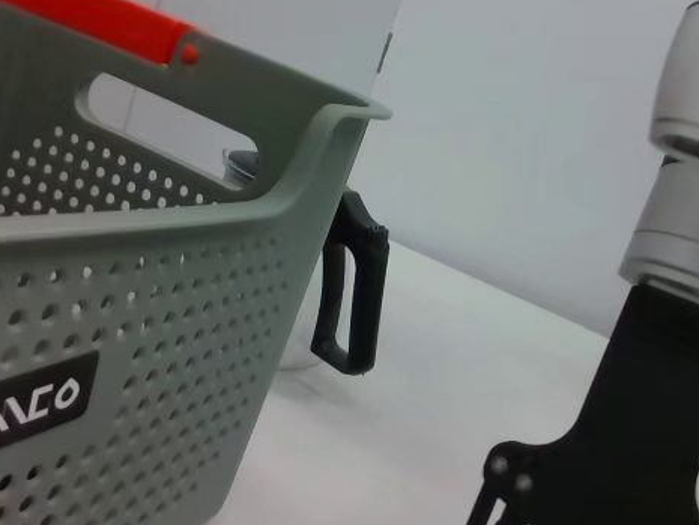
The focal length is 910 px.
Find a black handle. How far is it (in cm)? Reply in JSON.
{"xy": [358, 233], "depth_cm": 53.4}
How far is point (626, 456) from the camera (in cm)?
31.2
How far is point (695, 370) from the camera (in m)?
0.31
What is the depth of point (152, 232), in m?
0.25
